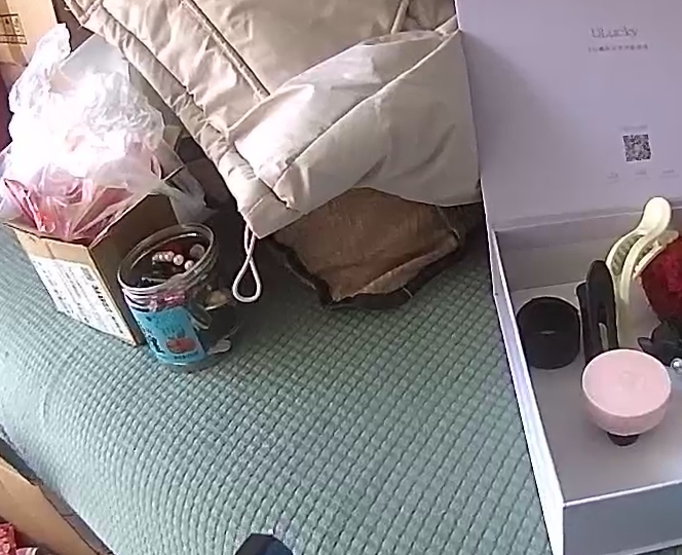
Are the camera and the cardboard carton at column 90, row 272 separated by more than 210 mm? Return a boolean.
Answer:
true
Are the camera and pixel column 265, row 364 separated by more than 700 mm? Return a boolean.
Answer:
false
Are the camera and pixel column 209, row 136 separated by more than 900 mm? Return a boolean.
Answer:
false
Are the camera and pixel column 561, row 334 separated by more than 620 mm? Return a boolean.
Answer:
false
